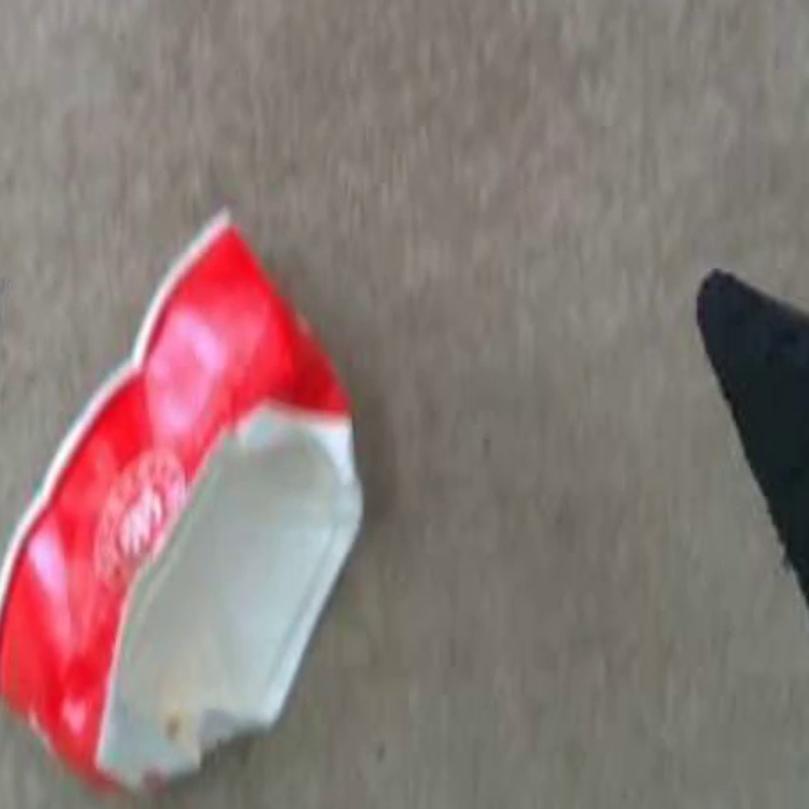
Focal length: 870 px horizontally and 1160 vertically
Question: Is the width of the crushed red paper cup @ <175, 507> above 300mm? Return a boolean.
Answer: false

